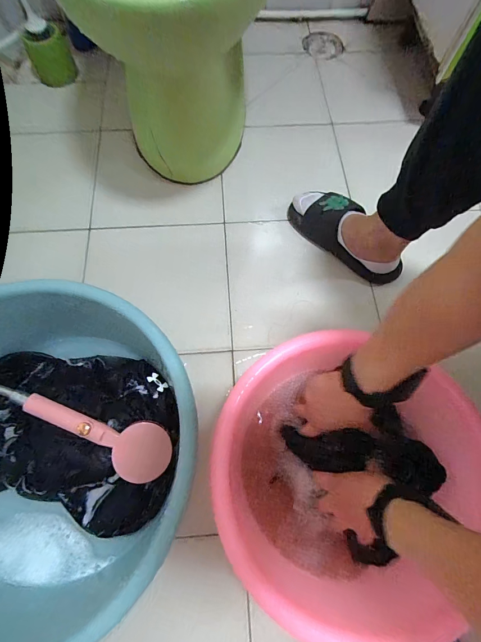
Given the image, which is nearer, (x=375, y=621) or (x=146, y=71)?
(x=375, y=621)

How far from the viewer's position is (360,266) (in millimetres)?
657

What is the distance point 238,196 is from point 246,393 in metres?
0.743

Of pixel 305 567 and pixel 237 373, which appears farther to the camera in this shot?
pixel 237 373

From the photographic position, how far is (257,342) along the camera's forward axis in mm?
618

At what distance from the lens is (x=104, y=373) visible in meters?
0.553

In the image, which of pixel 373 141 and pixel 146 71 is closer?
pixel 146 71

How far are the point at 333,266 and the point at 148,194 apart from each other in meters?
0.471

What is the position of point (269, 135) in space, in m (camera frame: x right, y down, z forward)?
(0.078, -0.503, 0.861)

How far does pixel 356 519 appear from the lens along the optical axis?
1.395 ft

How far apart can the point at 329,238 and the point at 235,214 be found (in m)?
0.474

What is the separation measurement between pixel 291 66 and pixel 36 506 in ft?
4.103

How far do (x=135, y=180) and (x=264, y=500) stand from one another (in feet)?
2.400

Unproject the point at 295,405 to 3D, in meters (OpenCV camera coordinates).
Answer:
(0.092, 0.141, 0.532)

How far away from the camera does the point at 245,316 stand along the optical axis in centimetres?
63.4

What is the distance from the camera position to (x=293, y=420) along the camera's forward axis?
0.522m

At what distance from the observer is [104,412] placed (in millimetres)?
520

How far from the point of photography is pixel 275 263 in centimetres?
68.2

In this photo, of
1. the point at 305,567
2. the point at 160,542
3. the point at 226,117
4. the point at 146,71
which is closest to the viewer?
the point at 160,542

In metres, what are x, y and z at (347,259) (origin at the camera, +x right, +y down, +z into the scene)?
(0.223, -0.128, 0.664)

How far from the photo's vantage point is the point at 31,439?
20.56 inches

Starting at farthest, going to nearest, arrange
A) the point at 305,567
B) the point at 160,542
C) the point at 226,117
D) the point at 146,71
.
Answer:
the point at 226,117
the point at 146,71
the point at 305,567
the point at 160,542
